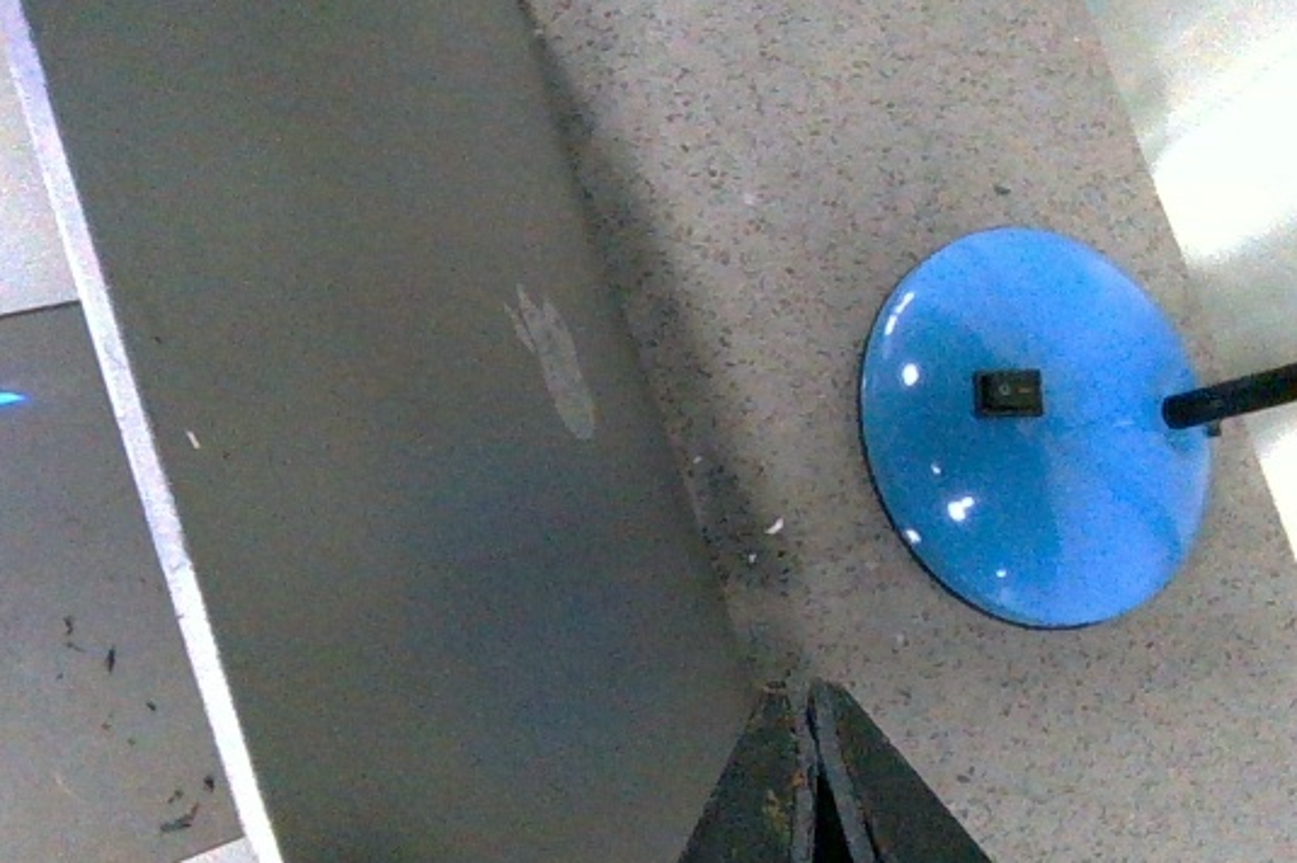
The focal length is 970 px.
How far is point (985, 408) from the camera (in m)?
0.298
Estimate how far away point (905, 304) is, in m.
0.322
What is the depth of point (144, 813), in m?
0.224
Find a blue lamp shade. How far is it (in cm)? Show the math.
Location: (1055, 519)
Edge pixels: (992, 230), (1075, 626)
Apparent size = sqrt((1075 - 992)^2 + (626 - 230)^2) = 405 px
True size ≈ 14.0 cm
Distance from the camera = focal length * true size / apparent size = 970 * 14.0 / 405 = 33.5 cm
